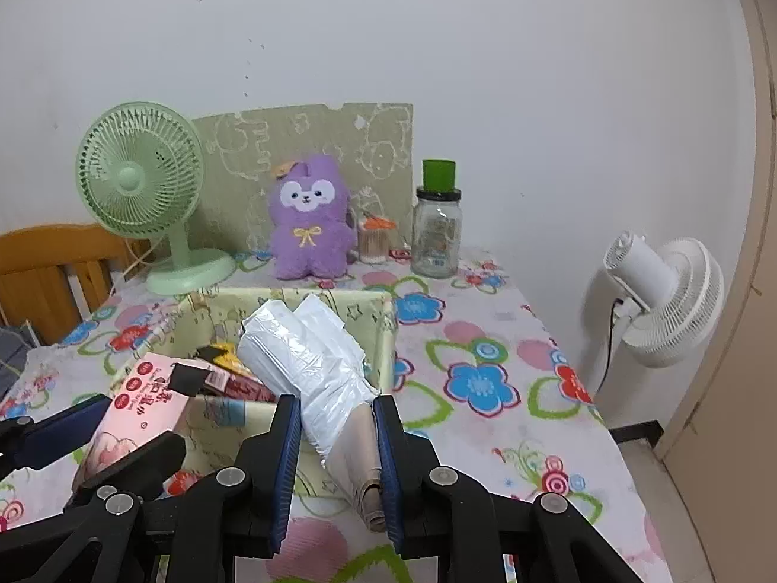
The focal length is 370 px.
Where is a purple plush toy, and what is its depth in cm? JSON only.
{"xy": [313, 239], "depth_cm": 56.4}
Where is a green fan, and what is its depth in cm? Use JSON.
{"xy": [138, 156], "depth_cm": 42.2}
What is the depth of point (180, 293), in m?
0.573
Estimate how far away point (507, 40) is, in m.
0.473
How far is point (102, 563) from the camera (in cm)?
4.4
